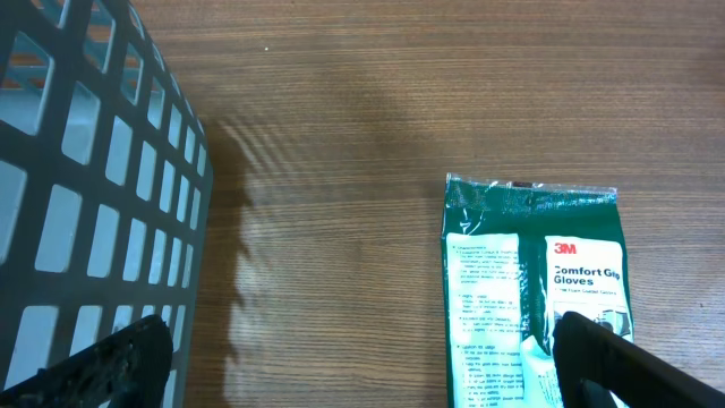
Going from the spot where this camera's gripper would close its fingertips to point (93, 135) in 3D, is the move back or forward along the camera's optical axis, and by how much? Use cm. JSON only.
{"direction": "forward", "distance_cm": 4.0}

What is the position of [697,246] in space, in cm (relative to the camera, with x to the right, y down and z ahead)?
(25.7, 3.2, 28.1)

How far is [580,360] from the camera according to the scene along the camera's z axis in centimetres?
7.7

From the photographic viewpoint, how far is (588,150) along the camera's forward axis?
303 millimetres

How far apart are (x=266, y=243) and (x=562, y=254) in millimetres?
219

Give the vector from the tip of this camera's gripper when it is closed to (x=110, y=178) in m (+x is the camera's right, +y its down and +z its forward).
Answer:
(-0.101, -0.044, 0.051)

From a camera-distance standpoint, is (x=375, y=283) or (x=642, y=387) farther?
(x=375, y=283)

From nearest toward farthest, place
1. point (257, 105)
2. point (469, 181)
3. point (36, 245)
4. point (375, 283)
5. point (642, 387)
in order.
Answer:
point (642, 387)
point (36, 245)
point (375, 283)
point (469, 181)
point (257, 105)

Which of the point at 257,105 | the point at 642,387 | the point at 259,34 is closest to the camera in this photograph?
the point at 642,387

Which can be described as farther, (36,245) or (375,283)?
(375,283)

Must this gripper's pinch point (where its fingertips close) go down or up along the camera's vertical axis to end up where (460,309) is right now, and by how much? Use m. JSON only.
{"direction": "down", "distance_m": 0.039}

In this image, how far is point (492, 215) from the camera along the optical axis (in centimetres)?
27.8

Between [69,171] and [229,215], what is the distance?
0.549ft

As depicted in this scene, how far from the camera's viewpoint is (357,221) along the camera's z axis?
28.7 cm

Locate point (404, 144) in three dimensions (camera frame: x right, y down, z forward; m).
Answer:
(0.034, -0.050, 0.305)

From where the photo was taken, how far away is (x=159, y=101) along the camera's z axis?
190 mm

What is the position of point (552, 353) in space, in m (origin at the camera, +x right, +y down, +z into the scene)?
(0.046, 0.036, 0.089)

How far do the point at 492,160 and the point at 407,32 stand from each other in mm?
142

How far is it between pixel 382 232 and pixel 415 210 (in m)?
0.032

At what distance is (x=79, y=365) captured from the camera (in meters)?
0.066

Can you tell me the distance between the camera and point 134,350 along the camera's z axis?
75 millimetres

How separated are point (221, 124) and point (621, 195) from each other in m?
0.333

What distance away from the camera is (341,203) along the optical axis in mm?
291

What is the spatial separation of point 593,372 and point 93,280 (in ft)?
0.522

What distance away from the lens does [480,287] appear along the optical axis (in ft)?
0.850

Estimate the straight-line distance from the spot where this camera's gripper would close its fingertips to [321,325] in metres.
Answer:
0.181

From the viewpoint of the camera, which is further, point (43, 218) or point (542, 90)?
point (542, 90)
